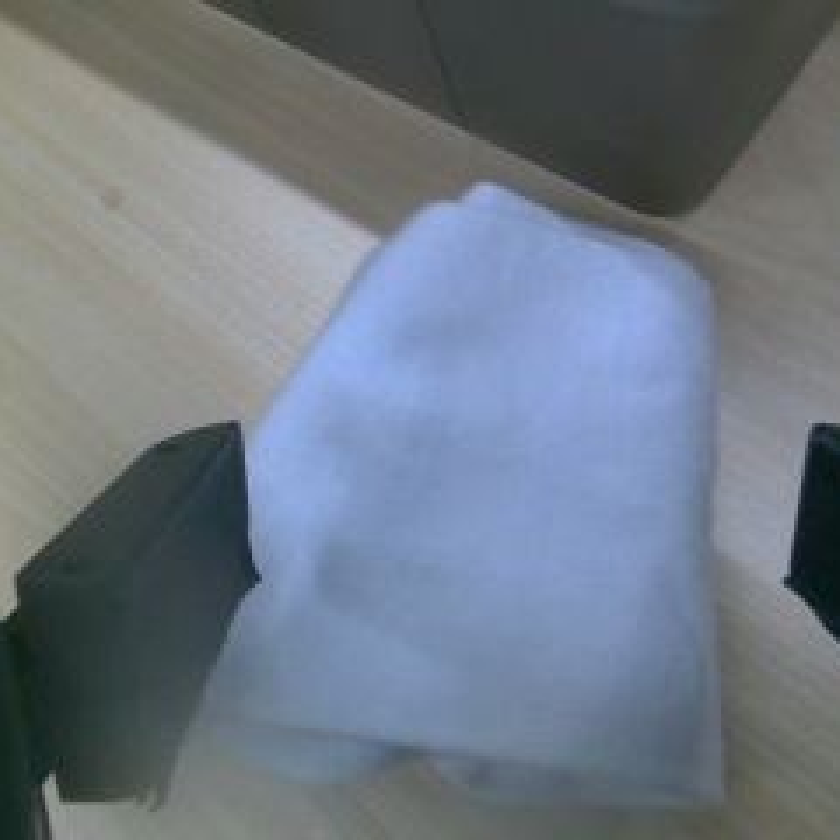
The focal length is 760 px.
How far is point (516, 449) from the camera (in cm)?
13.3
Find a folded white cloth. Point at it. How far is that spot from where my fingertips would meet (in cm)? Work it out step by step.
Where the fingertips would meet: pixel (513, 463), depth ≈ 11.2 cm
Folded white cloth: pixel (502, 488), depth ≈ 13.0 cm
Forward = object depth - fingertip depth = 13.0 - 11.2 = 1.8 cm
Right of the fingertips ≈ -0.1 cm
Down from the fingertips ≈ 0.5 cm
Distance = √(forward² + right² + down²) = √(1.8² + (-0.1)² + 0.5²) = 1.9 cm
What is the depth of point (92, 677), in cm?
6.5
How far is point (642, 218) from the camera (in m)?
0.163
